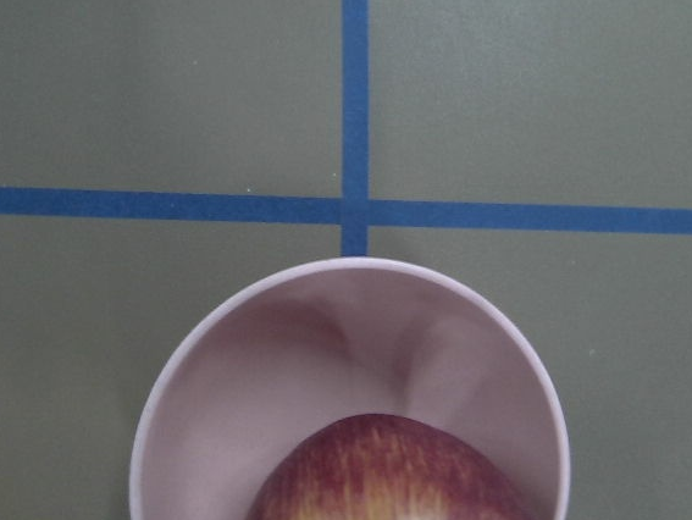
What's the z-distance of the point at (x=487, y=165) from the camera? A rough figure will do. 21 cm
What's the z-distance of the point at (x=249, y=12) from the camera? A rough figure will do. 21 cm
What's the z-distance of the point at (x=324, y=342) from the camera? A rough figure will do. 19 cm
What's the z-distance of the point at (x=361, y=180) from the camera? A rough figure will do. 21 cm
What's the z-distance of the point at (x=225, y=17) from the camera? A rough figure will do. 21 cm
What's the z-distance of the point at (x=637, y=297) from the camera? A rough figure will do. 22 cm
